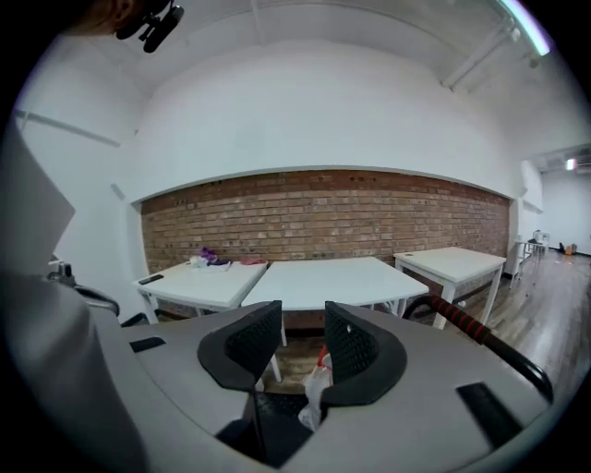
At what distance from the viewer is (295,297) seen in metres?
0.54

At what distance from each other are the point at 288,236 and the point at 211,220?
0.68 metres

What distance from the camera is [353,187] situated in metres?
0.99

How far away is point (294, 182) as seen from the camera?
1.01m

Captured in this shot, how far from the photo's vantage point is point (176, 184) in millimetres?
888

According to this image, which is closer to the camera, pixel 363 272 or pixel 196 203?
pixel 363 272

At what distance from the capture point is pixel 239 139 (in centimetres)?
84.1

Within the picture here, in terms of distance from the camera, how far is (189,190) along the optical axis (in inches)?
40.83

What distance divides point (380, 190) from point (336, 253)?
61.0 centimetres

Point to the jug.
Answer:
(316, 382)

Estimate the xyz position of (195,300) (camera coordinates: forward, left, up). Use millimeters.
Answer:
(491, 467, -279)

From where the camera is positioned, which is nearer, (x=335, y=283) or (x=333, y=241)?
(x=335, y=283)

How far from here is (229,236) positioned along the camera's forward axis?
106.6 centimetres

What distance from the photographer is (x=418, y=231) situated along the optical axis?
101.1 centimetres

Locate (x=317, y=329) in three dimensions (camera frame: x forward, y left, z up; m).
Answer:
(1.121, -0.133, -0.833)

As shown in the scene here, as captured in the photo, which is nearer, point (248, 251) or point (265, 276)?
point (265, 276)

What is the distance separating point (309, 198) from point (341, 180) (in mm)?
275

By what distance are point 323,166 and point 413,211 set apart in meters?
0.84
